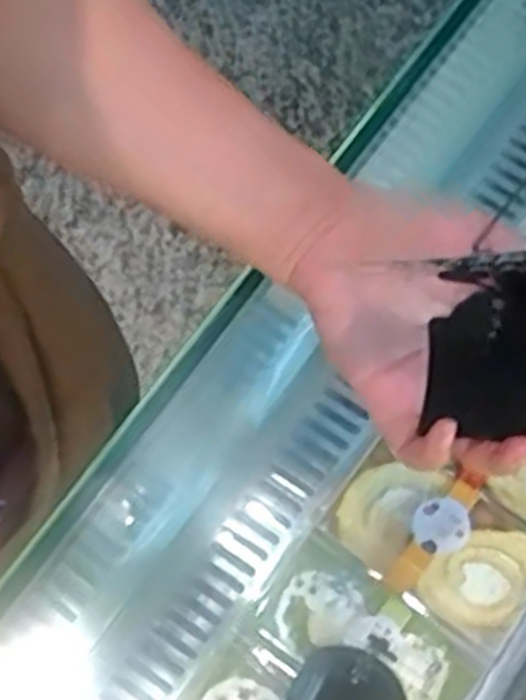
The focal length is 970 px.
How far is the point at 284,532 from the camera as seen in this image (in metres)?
0.674

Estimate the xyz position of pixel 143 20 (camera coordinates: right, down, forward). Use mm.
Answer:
(-49, -134, 408)

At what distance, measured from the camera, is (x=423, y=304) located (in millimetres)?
431

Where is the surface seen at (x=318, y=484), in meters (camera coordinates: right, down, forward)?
(0.040, 0.097, 0.688)

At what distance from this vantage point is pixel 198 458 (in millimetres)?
707

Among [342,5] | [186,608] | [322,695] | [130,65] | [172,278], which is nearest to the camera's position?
[130,65]

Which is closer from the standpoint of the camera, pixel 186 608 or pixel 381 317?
pixel 381 317

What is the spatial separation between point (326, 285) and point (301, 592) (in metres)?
0.293

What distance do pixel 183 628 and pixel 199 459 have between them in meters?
0.123

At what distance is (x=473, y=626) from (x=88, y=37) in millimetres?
450

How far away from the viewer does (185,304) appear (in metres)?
1.469

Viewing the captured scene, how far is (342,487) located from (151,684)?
0.620 ft

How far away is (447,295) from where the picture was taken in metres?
0.426

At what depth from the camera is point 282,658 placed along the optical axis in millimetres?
620

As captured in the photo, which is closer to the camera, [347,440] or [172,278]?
[347,440]

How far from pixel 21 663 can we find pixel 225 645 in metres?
0.142

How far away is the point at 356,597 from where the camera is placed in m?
0.638

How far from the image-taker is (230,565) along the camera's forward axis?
673 millimetres

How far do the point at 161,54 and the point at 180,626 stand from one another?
400 millimetres

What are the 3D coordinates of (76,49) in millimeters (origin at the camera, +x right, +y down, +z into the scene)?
(-74, -118, 393)

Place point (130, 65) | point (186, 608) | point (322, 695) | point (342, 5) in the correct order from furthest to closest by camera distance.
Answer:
point (342, 5) > point (186, 608) > point (322, 695) > point (130, 65)

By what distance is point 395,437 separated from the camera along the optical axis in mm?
424

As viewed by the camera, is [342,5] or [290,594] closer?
[290,594]
